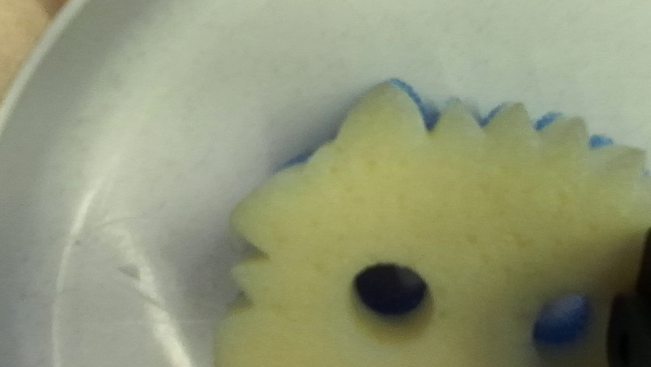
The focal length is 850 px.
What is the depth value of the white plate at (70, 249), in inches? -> The z-distance from the camera to the white plate at (70, 249) is 7.7 in.
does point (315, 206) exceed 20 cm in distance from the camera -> No
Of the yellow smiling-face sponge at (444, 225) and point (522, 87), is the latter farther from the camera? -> Yes
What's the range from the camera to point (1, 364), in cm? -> From the lens, point (1, 364) is about 19.0 cm away.
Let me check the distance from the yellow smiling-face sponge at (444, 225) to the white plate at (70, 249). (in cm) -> The straight-line distance between the yellow smiling-face sponge at (444, 225) and the white plate at (70, 249) is 9.0 cm.
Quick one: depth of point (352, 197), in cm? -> In camera coordinates, point (352, 197) has a depth of 15.7 cm.
